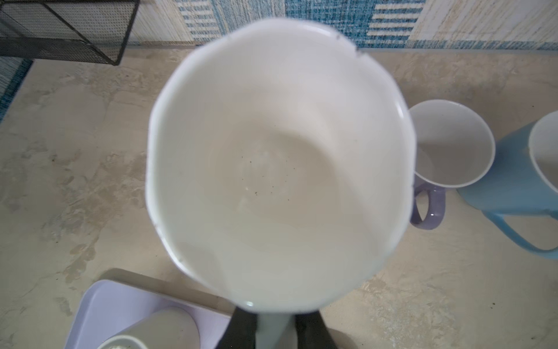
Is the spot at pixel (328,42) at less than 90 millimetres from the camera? yep
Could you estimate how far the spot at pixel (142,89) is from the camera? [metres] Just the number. 0.383
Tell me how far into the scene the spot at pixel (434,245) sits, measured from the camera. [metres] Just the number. 0.244
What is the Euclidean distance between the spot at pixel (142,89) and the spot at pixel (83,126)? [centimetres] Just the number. 13.2
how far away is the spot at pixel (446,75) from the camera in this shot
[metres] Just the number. 0.303
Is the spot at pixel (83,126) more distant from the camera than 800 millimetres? nope
